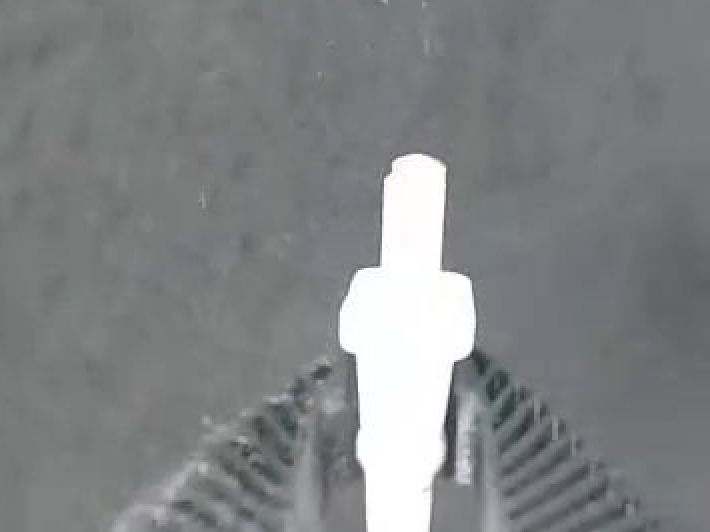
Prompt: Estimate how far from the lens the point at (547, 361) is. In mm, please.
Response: Maybe 236 mm.

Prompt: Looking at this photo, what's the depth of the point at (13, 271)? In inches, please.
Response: 8.8 in from the camera.

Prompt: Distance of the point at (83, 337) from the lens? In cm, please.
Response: 22.6 cm from the camera.

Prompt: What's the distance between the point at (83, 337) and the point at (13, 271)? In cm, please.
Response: Just about 2.2 cm.

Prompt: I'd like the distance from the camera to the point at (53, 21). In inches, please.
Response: That's 8.8 in.

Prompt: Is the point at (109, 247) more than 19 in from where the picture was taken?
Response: No

